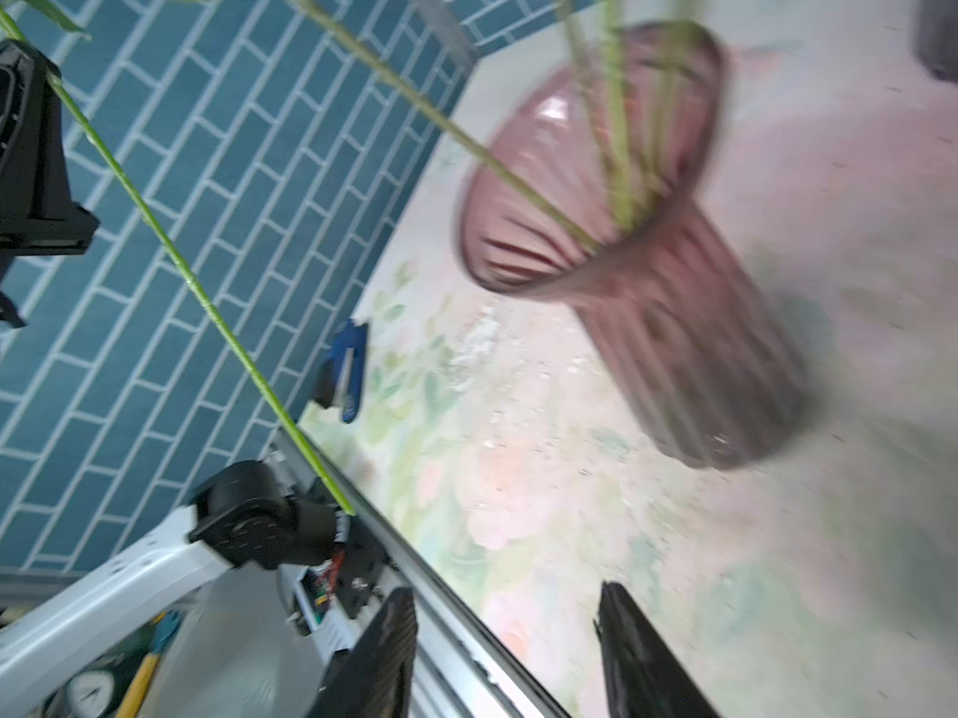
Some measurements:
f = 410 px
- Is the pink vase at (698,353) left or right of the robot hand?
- Right
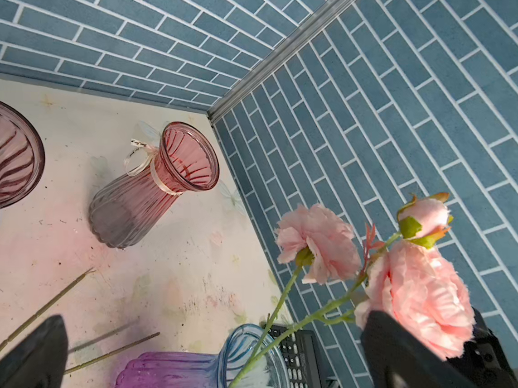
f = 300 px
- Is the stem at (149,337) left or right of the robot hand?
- Left
